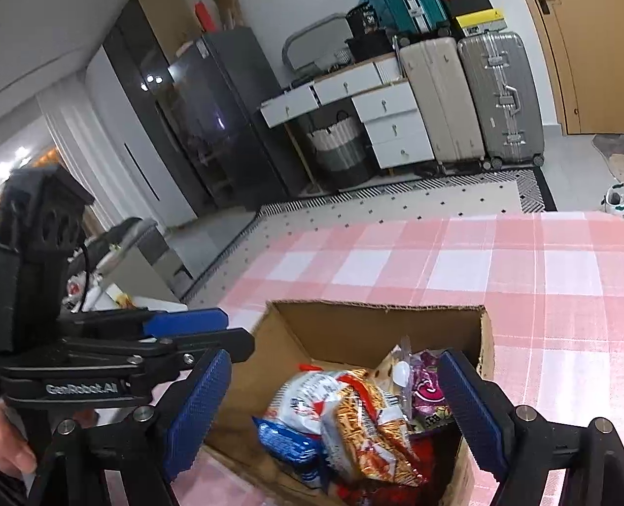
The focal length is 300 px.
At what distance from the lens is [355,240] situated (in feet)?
1.841

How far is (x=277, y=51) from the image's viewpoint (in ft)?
7.063

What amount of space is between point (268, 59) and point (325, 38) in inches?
23.45

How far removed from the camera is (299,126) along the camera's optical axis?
2187 mm

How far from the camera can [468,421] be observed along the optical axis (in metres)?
0.076

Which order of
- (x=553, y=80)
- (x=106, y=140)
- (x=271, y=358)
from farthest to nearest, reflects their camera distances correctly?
(x=106, y=140)
(x=553, y=80)
(x=271, y=358)

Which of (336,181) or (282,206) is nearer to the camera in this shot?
(336,181)

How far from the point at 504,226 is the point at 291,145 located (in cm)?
220.3

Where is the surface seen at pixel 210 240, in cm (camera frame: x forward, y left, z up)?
(263.3, 91.8, 11.7)

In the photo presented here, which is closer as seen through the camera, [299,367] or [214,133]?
[299,367]

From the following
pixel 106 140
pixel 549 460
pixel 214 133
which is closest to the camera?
pixel 549 460

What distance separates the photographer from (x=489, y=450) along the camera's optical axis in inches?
2.38

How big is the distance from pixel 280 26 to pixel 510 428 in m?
2.747

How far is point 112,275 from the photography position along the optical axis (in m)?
1.244

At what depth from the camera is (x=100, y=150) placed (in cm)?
295.8

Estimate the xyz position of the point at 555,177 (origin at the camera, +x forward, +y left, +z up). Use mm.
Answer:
(1204, -1300, 443)

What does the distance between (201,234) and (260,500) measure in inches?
116.42

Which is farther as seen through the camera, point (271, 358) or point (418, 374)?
point (271, 358)

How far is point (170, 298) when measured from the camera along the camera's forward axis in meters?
1.538

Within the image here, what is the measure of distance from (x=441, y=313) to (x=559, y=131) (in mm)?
2438

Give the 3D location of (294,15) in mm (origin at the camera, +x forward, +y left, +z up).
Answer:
(1869, 176, 1909)

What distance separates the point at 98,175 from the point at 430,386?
159.72 inches

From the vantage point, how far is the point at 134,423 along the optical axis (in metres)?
0.066
